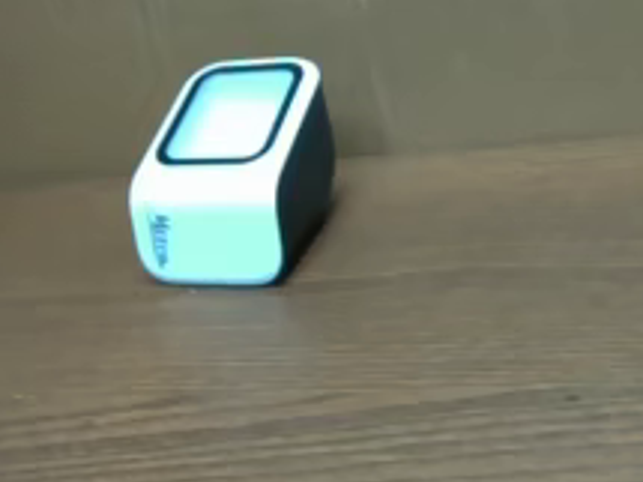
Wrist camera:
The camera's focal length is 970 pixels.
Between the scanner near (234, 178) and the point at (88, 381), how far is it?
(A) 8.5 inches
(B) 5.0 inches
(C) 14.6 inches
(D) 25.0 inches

(B)

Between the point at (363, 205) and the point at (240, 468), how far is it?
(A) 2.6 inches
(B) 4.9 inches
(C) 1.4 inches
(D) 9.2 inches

(D)

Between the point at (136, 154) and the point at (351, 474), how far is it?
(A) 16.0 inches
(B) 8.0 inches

(A)

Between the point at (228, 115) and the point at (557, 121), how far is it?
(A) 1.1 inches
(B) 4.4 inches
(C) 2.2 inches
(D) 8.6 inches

(D)

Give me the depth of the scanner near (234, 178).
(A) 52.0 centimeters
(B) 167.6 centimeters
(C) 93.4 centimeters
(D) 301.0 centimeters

(A)

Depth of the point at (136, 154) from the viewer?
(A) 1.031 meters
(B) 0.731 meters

(B)

